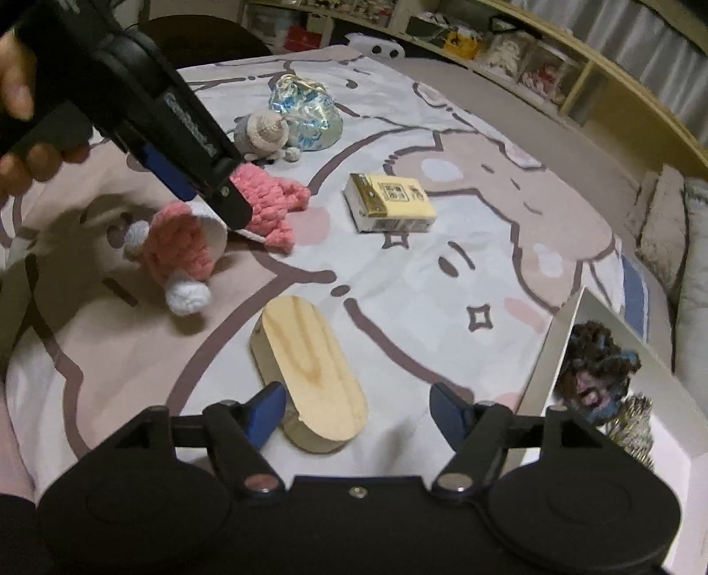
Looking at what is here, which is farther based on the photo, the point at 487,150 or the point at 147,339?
the point at 487,150

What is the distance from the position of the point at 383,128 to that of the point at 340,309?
1.000 feet

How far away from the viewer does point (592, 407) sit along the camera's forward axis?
202mm

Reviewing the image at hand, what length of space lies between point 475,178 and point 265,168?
26.8 centimetres

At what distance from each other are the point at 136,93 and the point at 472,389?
0.842 ft

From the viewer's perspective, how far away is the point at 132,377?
0.510ft

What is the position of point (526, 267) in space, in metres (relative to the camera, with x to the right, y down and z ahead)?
(0.176, -0.042, 0.319)

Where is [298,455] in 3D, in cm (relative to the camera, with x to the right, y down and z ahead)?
(-3.5, 8.2, 16.5)

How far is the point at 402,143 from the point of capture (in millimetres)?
390

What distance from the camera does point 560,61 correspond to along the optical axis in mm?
711

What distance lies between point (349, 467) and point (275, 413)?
0.232 feet

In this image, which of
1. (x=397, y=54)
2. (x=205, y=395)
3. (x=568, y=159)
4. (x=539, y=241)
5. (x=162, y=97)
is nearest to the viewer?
(x=162, y=97)

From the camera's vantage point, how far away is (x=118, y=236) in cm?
19.8

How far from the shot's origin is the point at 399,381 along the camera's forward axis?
0.690 feet

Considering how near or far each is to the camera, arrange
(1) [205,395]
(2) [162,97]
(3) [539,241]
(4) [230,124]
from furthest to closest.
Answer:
(3) [539,241], (4) [230,124], (1) [205,395], (2) [162,97]

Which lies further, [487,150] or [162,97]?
[487,150]

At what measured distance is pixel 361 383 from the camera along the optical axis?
7.94 inches

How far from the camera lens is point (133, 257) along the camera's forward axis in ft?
0.64

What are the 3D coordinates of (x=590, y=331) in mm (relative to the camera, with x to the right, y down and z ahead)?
(178, 19, 211)

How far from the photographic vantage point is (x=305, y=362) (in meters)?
0.16

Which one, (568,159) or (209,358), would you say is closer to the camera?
(209,358)

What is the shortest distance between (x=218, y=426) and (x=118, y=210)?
23.8 centimetres

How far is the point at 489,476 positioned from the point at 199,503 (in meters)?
0.06
